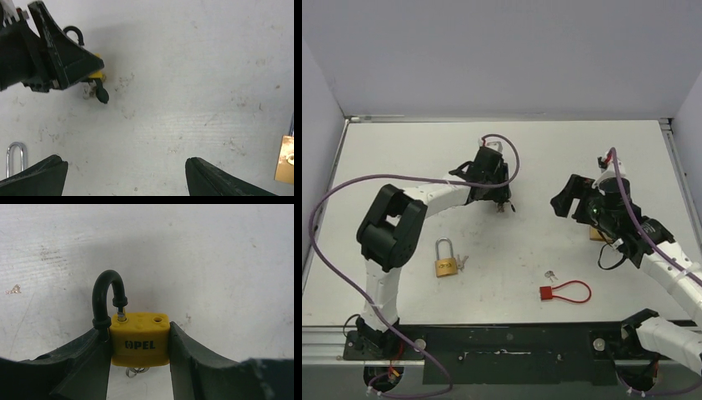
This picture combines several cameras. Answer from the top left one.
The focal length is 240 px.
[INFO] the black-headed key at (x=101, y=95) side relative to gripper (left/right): left
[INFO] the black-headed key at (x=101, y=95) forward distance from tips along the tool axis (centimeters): 18.6
